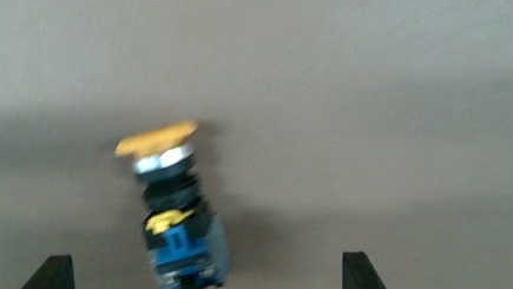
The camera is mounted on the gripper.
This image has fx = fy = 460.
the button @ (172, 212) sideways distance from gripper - Left 0.8 in
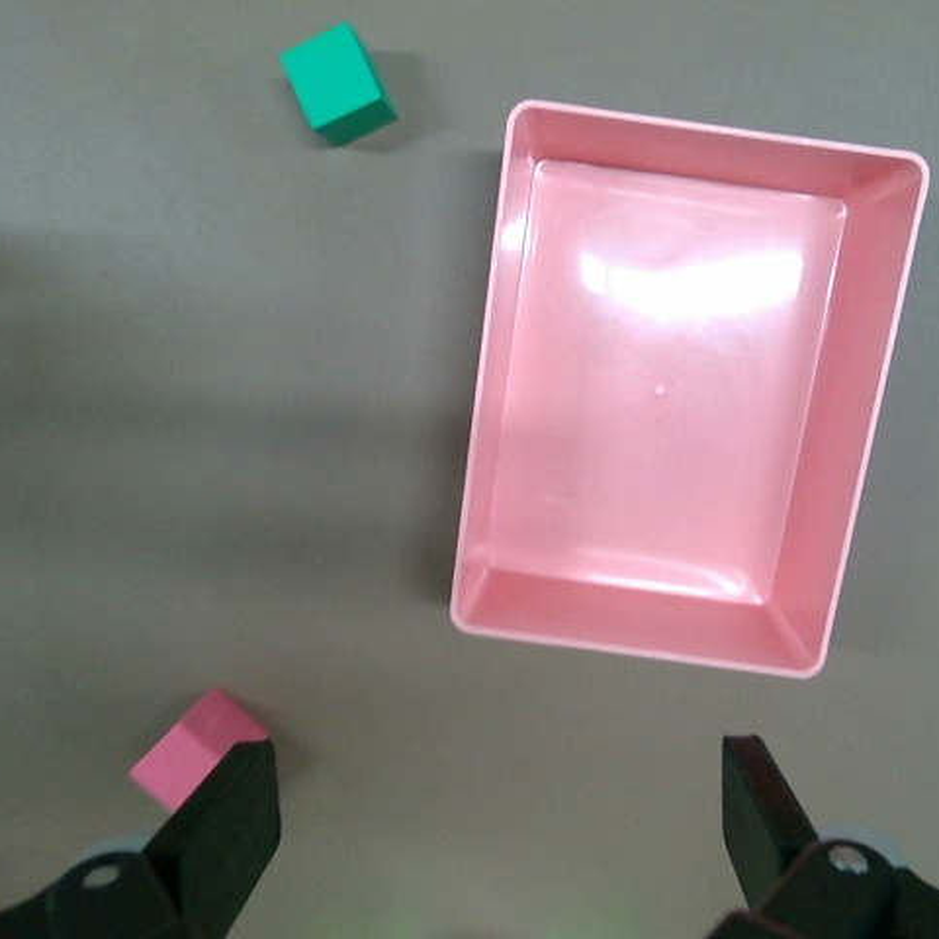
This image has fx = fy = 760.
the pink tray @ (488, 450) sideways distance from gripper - Left 1.1 in
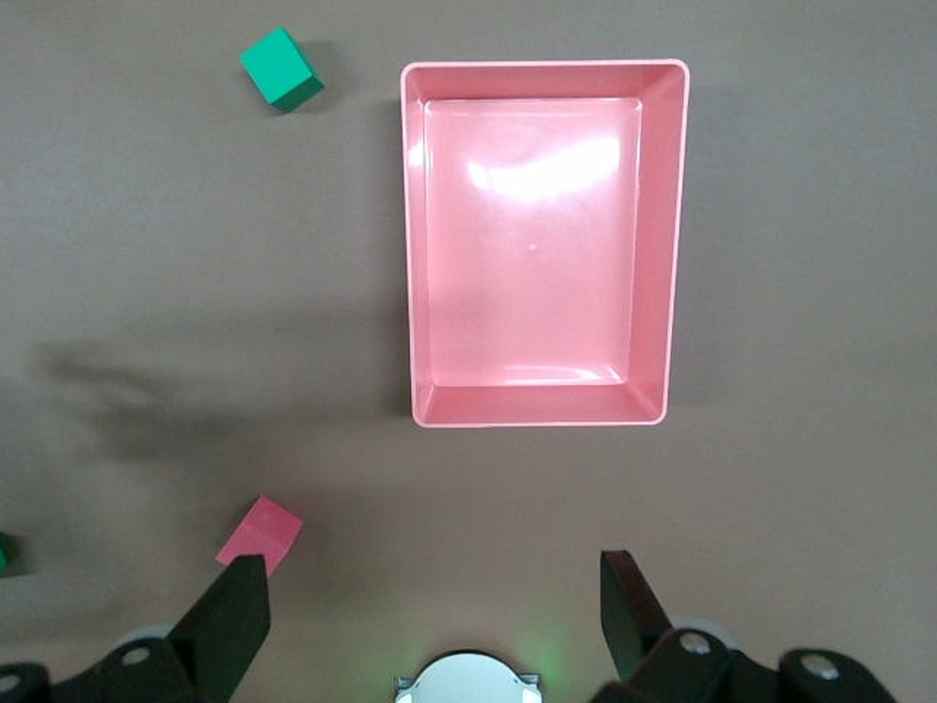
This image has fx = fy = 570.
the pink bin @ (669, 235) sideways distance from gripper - Right 7.6 in
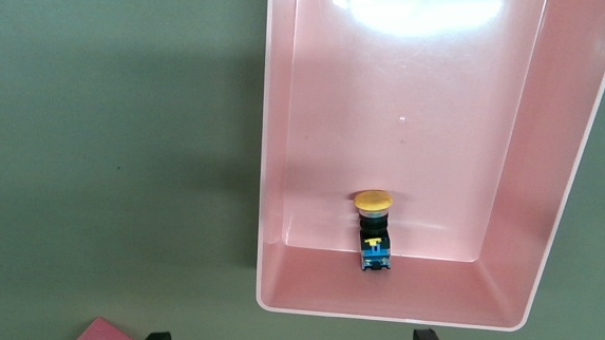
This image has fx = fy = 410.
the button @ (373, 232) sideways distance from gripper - Right 2.6 in
